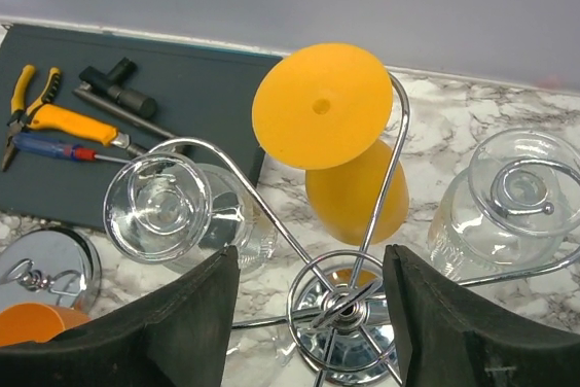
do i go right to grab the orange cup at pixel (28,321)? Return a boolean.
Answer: False
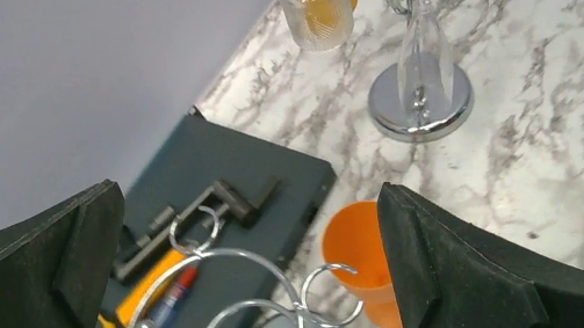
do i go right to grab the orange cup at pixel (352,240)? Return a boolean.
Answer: True
